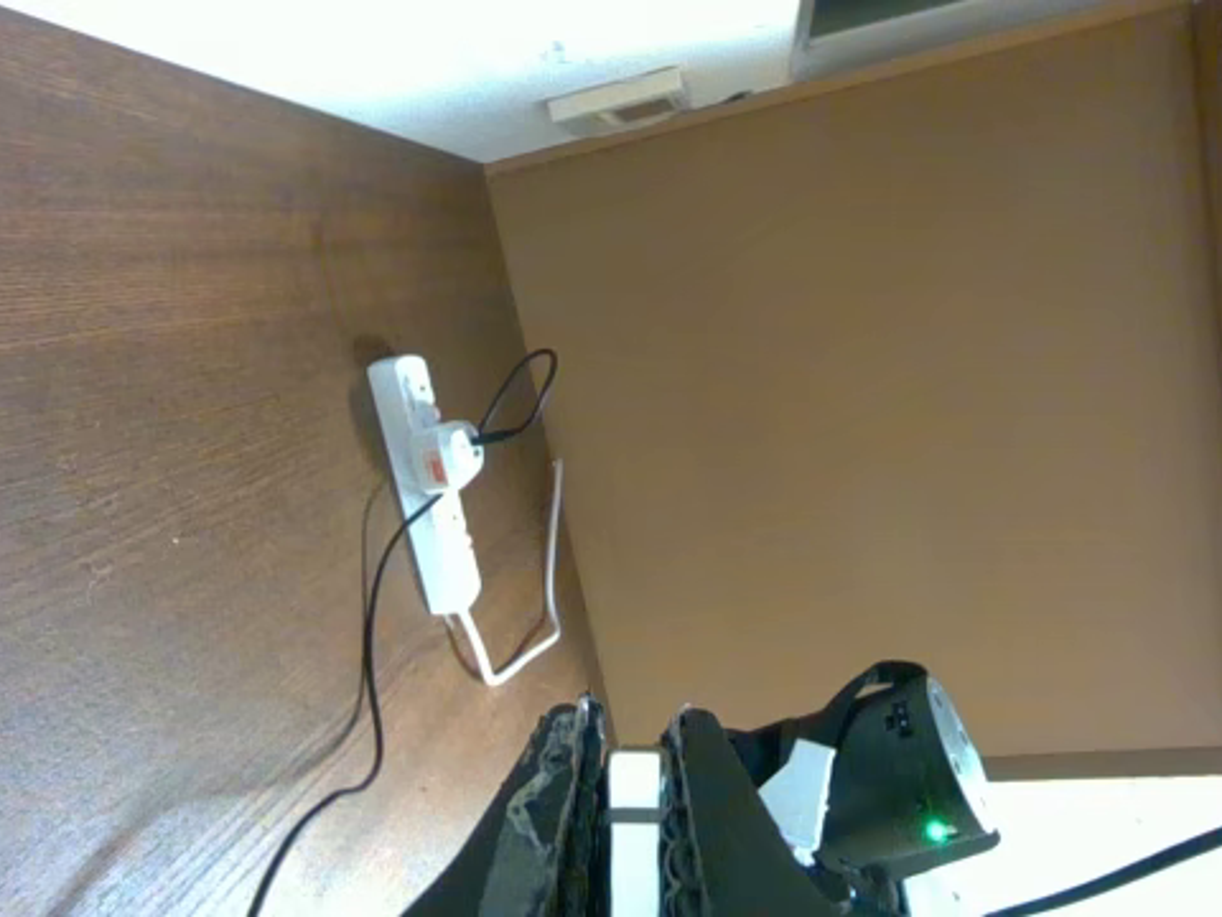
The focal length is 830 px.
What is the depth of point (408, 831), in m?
0.573
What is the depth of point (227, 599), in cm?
43.5
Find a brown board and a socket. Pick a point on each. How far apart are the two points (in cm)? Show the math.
Brown board: pixel (902, 383), depth ≈ 94.7 cm
Socket: pixel (411, 485), depth ≈ 63.5 cm
Offset in the image plane ≈ 48.5 cm
Depth offset = 94.7 − 63.5 = 31.2 cm
Distance = √(offset in the image plane² + depth offset²) = √(48.5² + 31.2²) = 57.7 cm
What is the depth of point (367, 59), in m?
0.530
